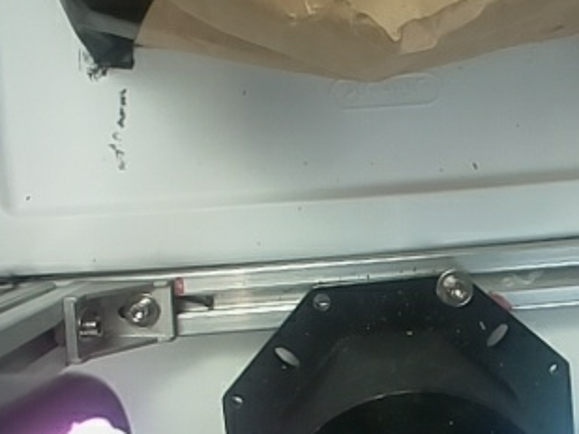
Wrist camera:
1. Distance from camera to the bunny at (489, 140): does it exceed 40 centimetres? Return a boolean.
Not in frame
2. Give the pixel coordinates of a white tray.
(334, 169)
3. Give the depth of the metal rail at (263, 298) relative to the camera. In cm, please. Number only.
30.2
